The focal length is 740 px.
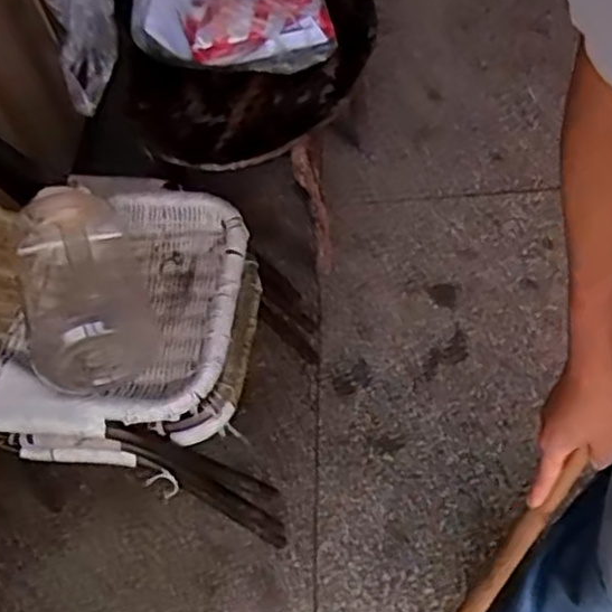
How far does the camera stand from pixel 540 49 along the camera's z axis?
6.042ft

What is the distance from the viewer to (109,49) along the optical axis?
4.007 feet

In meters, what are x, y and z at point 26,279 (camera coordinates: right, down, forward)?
(-0.359, -0.036, 1.016)

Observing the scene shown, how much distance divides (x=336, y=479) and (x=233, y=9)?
2.620ft

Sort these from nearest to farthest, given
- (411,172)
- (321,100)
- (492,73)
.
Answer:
1. (321,100)
2. (411,172)
3. (492,73)

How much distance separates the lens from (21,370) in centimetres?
92.3

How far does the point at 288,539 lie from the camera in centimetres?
122.0

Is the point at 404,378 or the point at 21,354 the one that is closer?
the point at 21,354

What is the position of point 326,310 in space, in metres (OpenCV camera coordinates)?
(0.044, 0.008, 1.474)

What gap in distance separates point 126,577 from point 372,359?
21.64 inches

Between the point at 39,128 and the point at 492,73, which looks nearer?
the point at 39,128

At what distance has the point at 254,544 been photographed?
4.001ft

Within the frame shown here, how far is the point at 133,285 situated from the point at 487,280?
75.3 centimetres

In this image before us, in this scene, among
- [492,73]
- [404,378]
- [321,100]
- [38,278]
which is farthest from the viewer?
[492,73]

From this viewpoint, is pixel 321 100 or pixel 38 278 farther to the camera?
pixel 321 100

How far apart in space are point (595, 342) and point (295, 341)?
0.975 meters

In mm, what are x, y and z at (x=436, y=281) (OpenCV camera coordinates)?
(269, -51, 1478)

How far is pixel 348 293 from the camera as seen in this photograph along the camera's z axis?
4.884 feet

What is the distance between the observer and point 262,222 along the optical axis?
5.296 feet

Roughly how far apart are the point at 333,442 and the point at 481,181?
0.694 meters

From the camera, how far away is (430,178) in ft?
5.342

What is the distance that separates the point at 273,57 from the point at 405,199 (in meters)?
0.514

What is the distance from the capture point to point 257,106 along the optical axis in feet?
3.936
